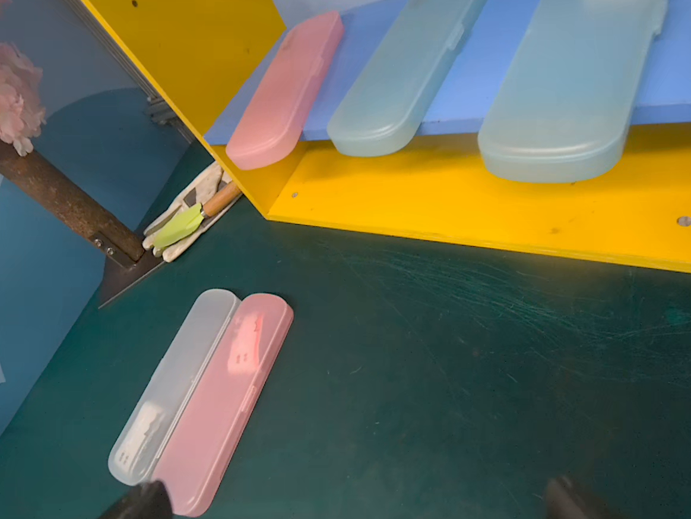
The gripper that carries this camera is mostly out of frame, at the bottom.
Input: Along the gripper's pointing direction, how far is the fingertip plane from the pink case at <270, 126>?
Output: 33 cm
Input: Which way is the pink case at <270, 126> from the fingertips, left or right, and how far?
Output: 8 cm to the left
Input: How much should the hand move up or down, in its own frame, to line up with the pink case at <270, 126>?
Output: 4 cm up
